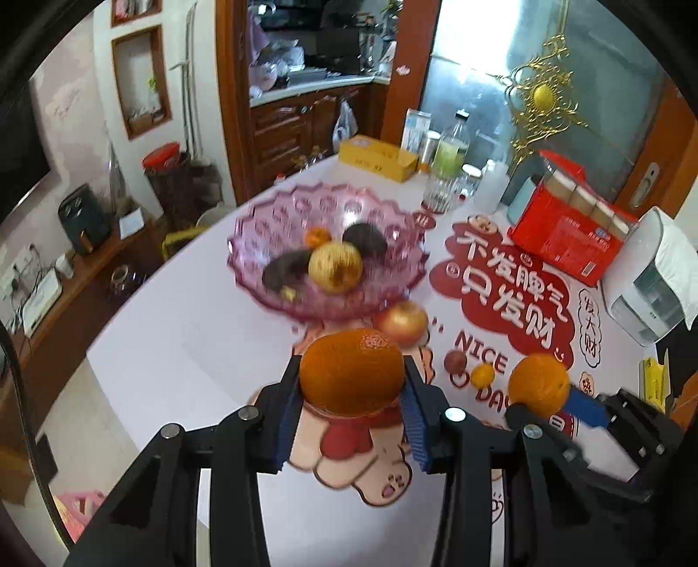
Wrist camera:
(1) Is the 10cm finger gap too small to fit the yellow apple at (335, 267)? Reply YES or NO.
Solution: NO
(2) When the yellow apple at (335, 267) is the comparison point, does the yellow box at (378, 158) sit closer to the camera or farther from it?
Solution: Farther
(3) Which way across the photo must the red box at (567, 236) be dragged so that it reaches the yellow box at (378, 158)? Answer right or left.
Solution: Left
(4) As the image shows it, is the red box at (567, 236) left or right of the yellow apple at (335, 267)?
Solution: Right
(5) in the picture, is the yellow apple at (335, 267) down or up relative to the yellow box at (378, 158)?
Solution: Down
